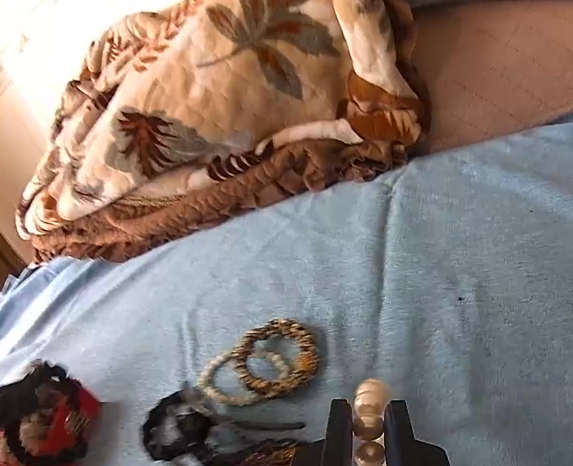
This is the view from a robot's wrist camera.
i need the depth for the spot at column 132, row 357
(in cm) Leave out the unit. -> 34.4
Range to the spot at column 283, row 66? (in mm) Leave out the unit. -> 382
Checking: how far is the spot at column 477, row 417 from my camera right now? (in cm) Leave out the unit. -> 15.6
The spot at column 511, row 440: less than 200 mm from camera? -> yes
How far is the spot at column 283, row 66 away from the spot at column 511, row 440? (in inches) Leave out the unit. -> 14.7
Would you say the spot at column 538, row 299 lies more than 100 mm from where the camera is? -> yes
